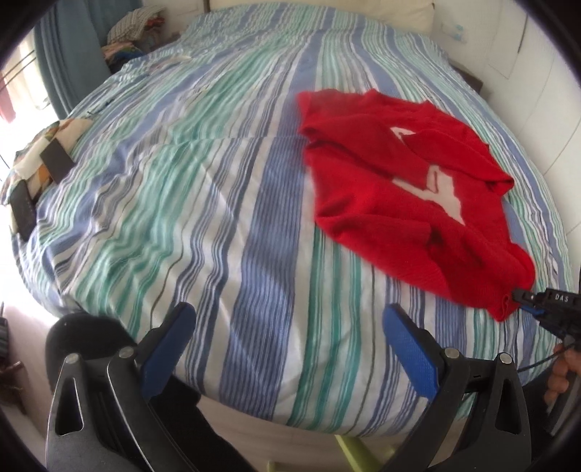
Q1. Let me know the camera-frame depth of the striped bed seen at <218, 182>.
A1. ~0.257 meters.

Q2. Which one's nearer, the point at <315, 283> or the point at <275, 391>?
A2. The point at <275, 391>.

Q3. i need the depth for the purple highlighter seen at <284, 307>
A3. I can't tell, because I don't see any purple highlighter.

